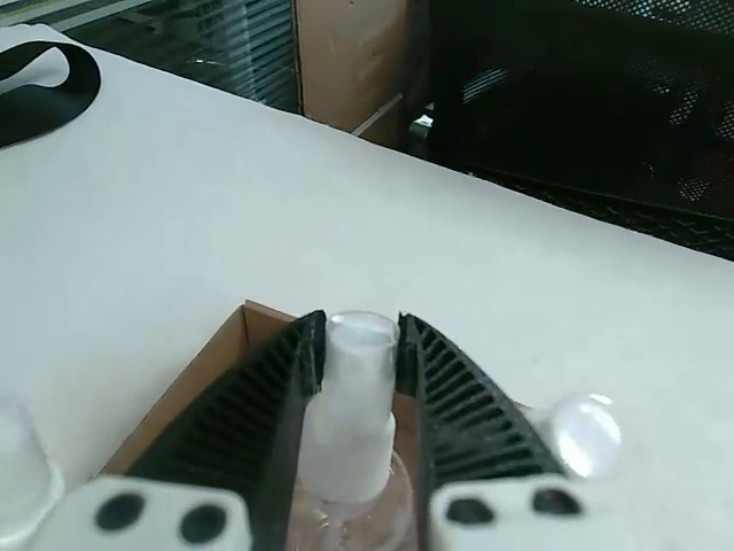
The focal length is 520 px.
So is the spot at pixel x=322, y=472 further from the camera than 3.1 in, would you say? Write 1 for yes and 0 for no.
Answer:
1
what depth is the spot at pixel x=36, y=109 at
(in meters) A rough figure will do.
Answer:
0.51 m
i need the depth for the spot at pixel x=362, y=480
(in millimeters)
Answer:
147 mm
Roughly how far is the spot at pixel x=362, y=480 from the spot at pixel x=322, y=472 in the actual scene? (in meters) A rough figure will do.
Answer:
0.01 m
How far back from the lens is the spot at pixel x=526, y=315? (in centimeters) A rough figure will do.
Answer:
35 cm
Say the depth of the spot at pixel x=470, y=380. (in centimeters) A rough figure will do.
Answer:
11 cm
